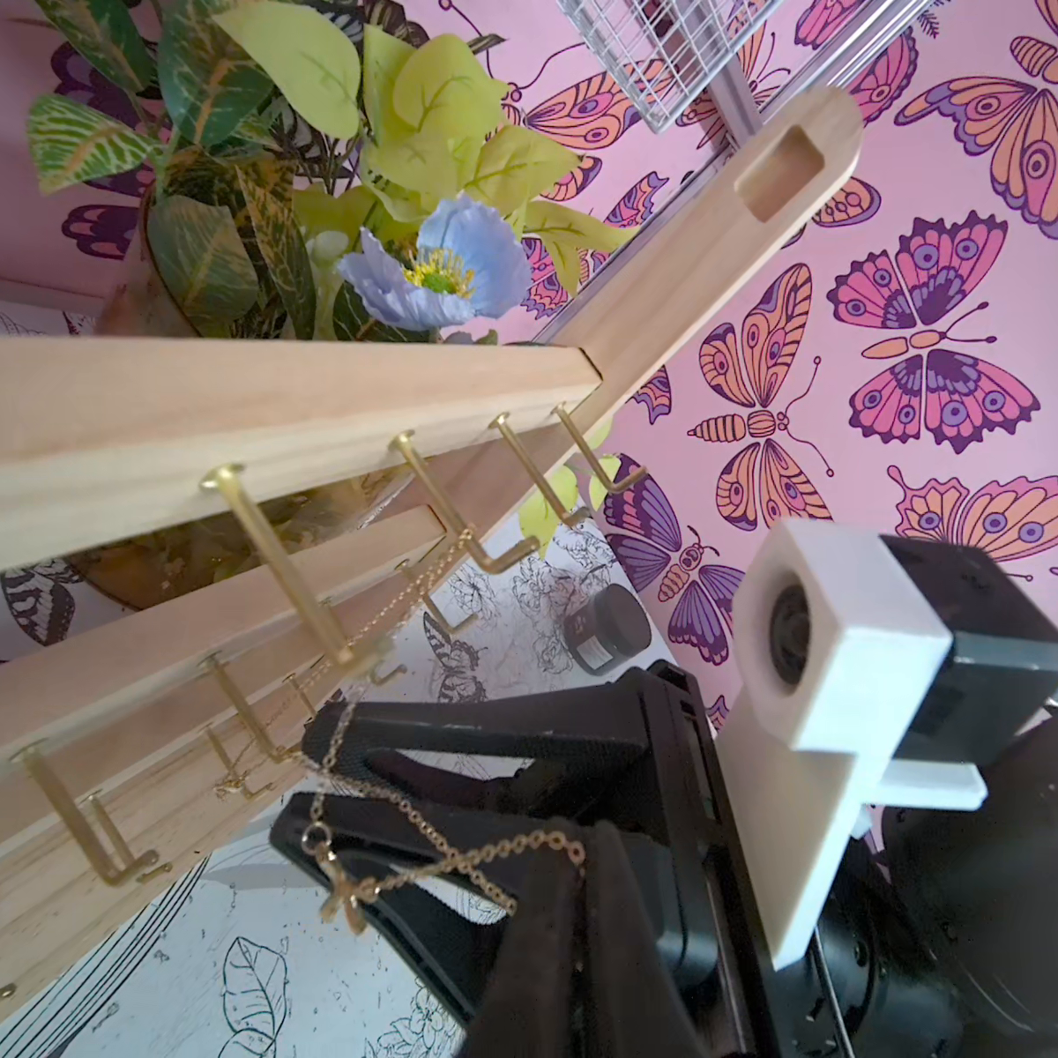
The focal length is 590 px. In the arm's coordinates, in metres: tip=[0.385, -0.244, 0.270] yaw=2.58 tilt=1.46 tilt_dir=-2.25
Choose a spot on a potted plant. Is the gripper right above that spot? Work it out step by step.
Potted plant: pixel (279, 192)
Spot straight below the gripper: (396, 954)
Gap right in the image ~ -0.123 m
Gap up in the image ~ 0.204 m
Image right, in the arm's axes = (cos(yaw), sin(yaw)) = (cos(2.58), sin(2.58)) = (-0.846, 0.533)
Image up, in the arm's axes = (-sin(yaw), cos(yaw)) = (-0.533, -0.846)
Move = gap right * image right + gap up * image up = -0.123 * (-0.846, 0.533) + 0.204 * (-0.533, -0.846) = (-0.005, -0.238) m
New position = tip + move = (0.385, -0.244) + (-0.005, -0.238) = (0.380, -0.482) m
Length of the move = sqrt((-0.005)**2 + (-0.238)**2) = 0.238 m
Lined up (within 0.02 m)? 0.238 >= 0.02, so no
